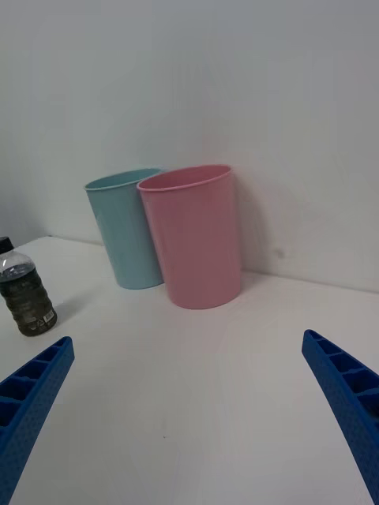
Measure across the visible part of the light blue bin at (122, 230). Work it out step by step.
Actual size: about 25.5 cm
Edge pixels: (124, 172), (124, 288)
Size in the image = 288 - 172 = 116 px
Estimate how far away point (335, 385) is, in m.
0.114
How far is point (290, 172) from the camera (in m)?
0.502
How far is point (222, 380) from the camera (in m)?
0.394
